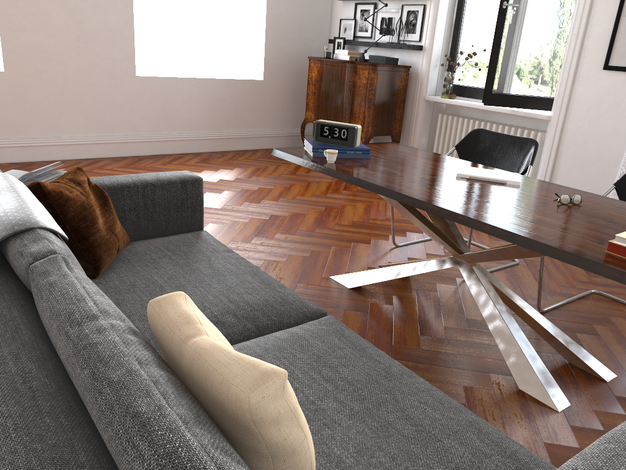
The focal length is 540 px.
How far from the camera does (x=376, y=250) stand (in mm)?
3895

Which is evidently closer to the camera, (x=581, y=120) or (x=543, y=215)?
(x=543, y=215)

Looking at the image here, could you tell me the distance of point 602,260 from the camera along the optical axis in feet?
5.91

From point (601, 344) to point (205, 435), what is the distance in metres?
2.60

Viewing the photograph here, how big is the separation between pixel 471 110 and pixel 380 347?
4.29 meters

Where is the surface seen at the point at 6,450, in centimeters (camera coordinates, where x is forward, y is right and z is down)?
(95, -54, 36)

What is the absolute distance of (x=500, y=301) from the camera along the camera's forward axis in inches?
104

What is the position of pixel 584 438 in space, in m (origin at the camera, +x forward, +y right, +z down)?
(2.10, 1.05, 0.74)

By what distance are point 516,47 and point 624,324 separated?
299 cm

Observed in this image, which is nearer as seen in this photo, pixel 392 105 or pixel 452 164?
pixel 452 164

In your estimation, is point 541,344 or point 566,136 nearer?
point 541,344

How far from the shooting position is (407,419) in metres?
1.51

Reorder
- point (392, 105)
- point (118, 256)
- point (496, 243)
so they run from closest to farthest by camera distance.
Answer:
point (118, 256)
point (496, 243)
point (392, 105)

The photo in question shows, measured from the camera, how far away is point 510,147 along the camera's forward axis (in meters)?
3.75

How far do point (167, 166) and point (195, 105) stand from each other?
1.03 metres

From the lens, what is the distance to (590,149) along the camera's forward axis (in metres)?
4.75

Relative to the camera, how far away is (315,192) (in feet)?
17.4

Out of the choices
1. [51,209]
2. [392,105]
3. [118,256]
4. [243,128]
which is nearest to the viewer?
[51,209]

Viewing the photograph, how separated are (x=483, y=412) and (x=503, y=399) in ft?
0.51

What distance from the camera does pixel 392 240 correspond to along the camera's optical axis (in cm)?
396

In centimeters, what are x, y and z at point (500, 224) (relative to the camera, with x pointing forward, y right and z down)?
(211, 73, -9)

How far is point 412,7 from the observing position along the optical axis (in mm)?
6043

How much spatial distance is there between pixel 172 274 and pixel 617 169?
4.00m
